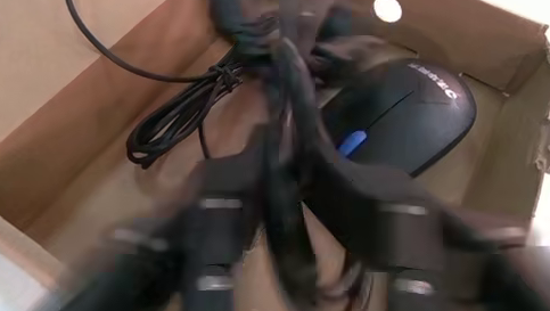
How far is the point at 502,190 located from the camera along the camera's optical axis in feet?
0.762

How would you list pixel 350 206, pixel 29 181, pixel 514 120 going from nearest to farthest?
1. pixel 350 206
2. pixel 29 181
3. pixel 514 120

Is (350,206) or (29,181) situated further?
(29,181)

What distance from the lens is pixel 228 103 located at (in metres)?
0.285

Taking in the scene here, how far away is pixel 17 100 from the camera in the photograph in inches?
7.99

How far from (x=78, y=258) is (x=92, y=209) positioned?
25mm

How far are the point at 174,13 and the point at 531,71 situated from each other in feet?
0.659

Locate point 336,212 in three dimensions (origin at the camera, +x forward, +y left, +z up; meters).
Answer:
(0.140, -0.017, -0.016)

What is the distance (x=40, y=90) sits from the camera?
20.8 cm

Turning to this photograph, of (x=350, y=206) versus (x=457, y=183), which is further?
(x=457, y=183)

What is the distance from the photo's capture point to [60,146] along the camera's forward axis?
0.728 ft

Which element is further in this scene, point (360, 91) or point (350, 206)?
point (360, 91)

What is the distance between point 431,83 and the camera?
0.246 m

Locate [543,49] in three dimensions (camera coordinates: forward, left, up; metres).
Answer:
(0.273, -0.146, 0.058)

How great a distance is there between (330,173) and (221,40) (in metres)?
0.195

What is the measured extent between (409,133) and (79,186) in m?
0.161

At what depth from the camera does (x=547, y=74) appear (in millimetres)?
265

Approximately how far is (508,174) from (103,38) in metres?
0.203

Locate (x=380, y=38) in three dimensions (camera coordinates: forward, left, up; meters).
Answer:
(0.321, -0.068, 0.076)

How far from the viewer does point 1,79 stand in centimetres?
20.9

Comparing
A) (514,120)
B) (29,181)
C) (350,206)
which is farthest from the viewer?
(514,120)

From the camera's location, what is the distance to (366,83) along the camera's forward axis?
24.5 centimetres

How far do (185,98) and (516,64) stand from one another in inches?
7.48
